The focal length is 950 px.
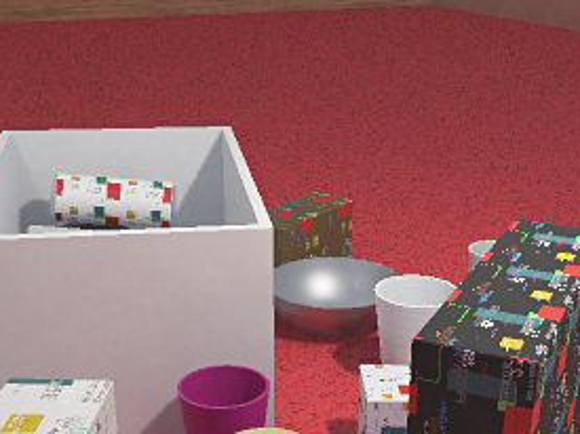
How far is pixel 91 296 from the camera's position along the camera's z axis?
799 mm

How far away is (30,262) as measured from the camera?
78.2cm

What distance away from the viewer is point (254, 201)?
0.876 meters

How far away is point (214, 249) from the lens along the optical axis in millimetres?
803

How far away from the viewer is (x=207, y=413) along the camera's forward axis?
759 millimetres

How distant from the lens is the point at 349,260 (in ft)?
3.920

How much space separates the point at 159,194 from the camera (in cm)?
108.1

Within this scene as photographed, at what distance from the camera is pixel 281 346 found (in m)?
1.086
